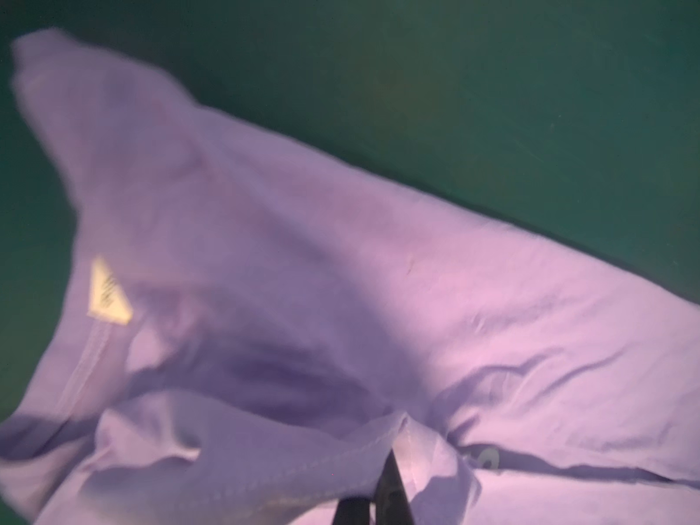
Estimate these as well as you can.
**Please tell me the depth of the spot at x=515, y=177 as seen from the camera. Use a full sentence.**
The spot at x=515, y=177 sits 17.2 centimetres from the camera.

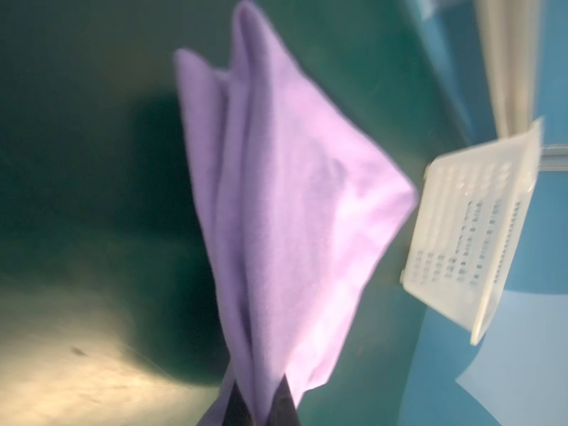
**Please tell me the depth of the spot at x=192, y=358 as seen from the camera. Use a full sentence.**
The spot at x=192, y=358 sits 14.4 centimetres from the camera.

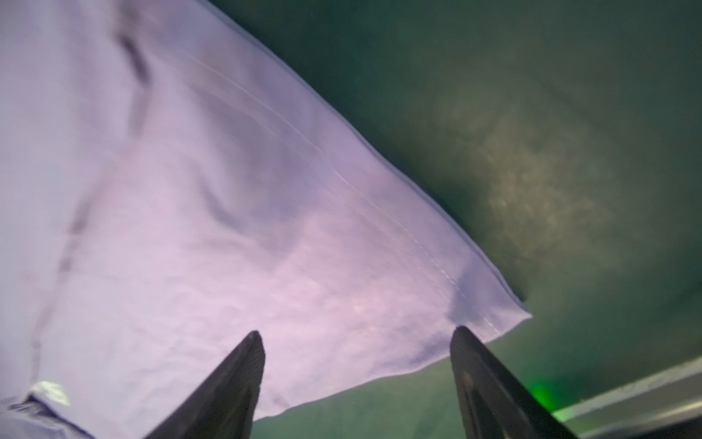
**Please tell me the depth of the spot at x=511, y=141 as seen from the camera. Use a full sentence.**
The spot at x=511, y=141 sits 8.0 centimetres from the camera.

